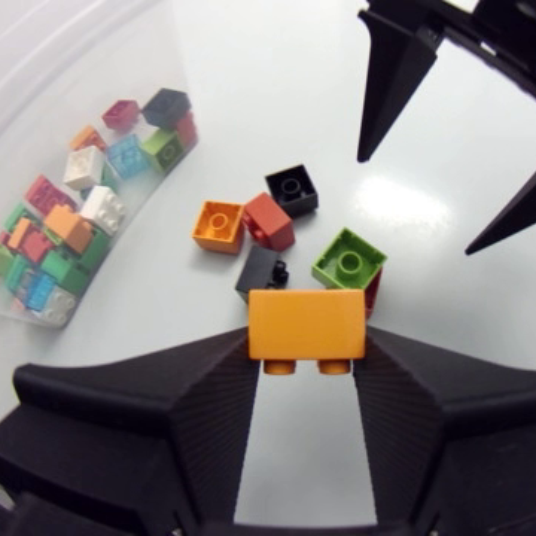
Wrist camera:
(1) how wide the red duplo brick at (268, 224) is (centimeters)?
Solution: 2.6 centimeters
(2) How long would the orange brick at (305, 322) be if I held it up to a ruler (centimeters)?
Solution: 3.1 centimeters
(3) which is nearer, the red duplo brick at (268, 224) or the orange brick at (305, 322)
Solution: the orange brick
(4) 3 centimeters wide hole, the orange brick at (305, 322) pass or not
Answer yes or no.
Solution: yes
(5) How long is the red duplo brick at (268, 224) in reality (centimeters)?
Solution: 4.0 centimeters
